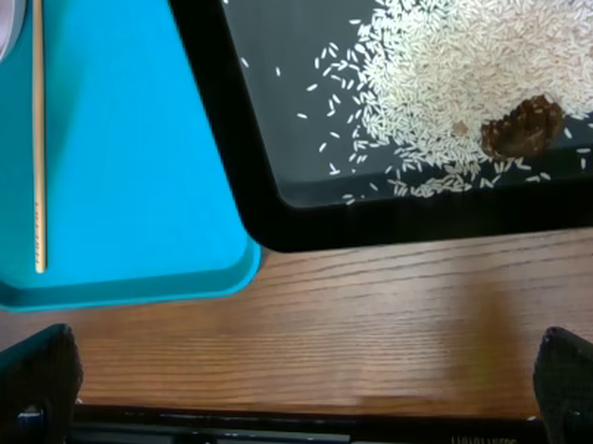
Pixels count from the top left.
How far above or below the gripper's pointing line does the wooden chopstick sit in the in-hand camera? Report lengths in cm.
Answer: 4.6 up
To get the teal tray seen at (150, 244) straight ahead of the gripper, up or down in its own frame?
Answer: down
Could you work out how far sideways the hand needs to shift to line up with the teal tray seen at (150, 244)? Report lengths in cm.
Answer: 12.1 left
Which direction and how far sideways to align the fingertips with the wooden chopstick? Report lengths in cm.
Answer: 17.4 left
